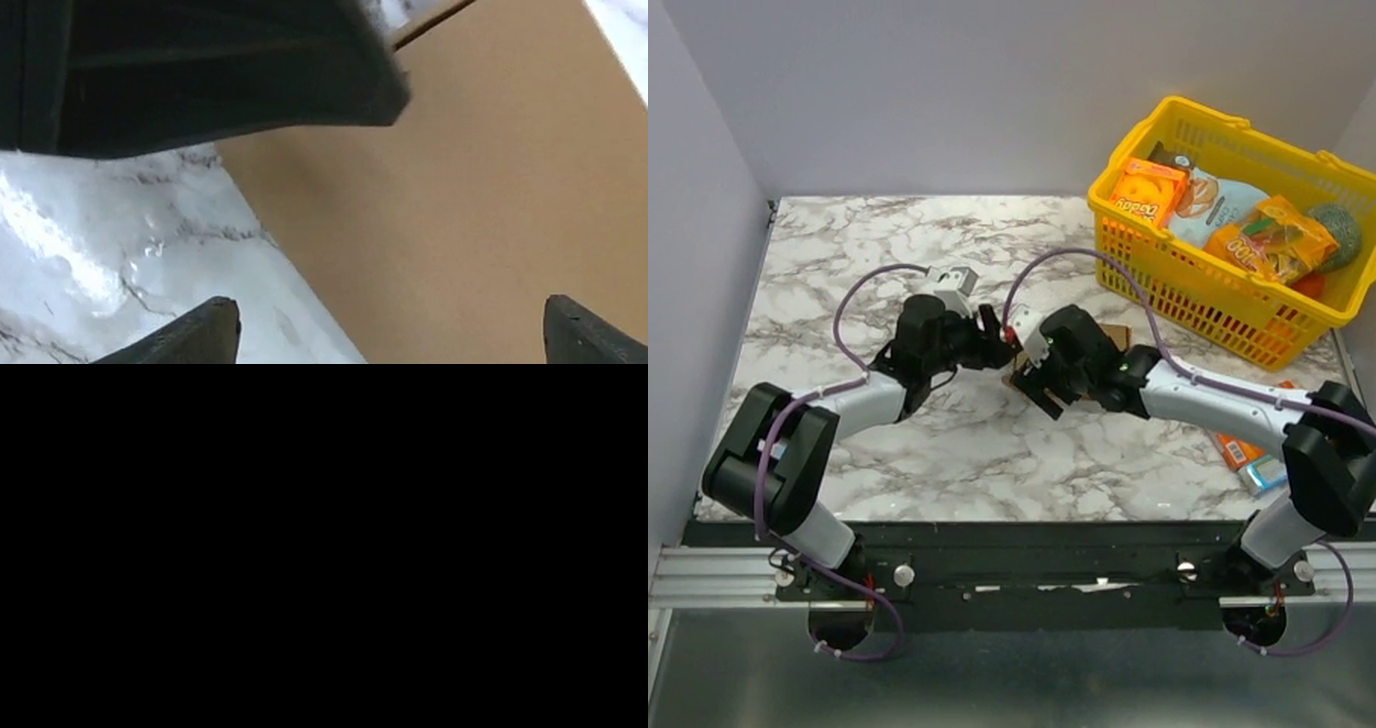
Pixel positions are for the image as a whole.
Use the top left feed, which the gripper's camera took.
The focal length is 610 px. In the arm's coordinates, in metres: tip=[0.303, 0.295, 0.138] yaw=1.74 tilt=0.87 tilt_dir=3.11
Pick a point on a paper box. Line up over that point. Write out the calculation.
Paper box: at (533, 210)
Spot straight below the gripper: (350, 278)
Gap right in the image ≈ 0.074 m
Gap up in the image ≈ 0.024 m
Image right, in the arm's axes = (cos(yaw), sin(yaw)) = (cos(1.74), sin(1.74)) = (-0.168, 0.986)
Image up, in the arm's axes = (-sin(yaw), cos(yaw)) = (-0.986, -0.168)
Move = gap right · image right + gap up · image up = 0.074 · (-0.168, 0.986) + 0.024 · (-0.986, -0.168) = (-0.036, 0.069) m
Goal = tip + move = (0.303, 0.295) + (-0.036, 0.069) = (0.267, 0.364) m
Distance to move = √((-0.036)² + 0.069²) = 0.078 m
Lined up before the move (within 0.02 m)? 0.078 ≥ 0.02, so no
